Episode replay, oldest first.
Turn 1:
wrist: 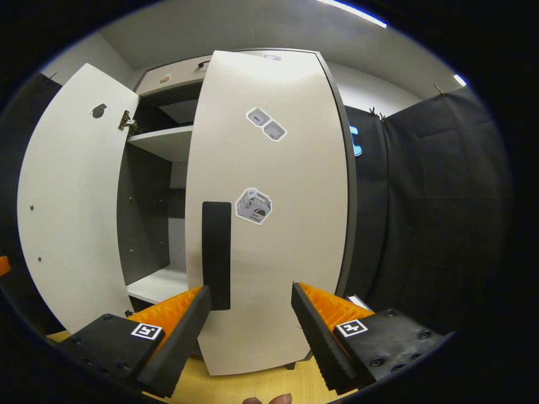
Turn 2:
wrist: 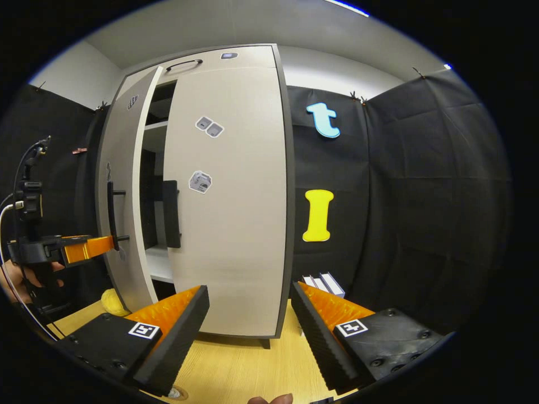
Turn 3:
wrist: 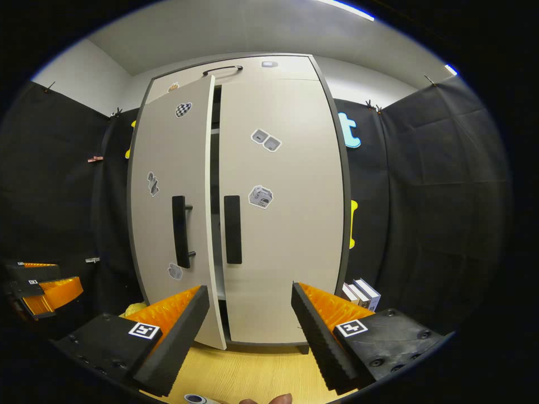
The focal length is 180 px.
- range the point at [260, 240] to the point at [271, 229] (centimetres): 3.3
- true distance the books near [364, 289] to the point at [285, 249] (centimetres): 42.1
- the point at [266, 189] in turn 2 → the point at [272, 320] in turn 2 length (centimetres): 37.1
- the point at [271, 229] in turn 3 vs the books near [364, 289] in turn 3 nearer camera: point at [271, 229] in turn 3
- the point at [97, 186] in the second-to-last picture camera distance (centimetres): 31.9
